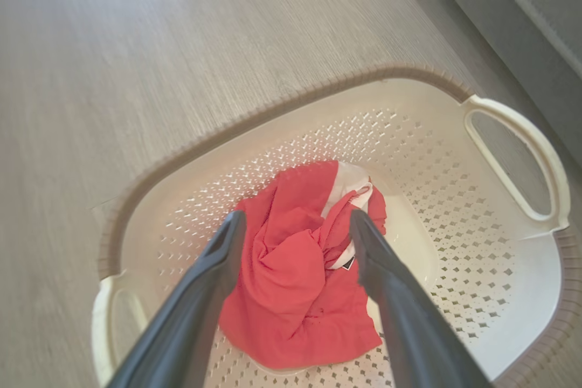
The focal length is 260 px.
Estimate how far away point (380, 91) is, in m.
0.213
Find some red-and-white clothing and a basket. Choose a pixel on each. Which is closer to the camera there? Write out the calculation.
Red-and-white clothing: pixel (286, 302), depth: about 25.0 cm
Basket: pixel (501, 302), depth: about 20.8 cm
Depths: 20.8 < 25.0
Closer: basket
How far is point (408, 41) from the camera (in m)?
0.402
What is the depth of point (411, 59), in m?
0.394
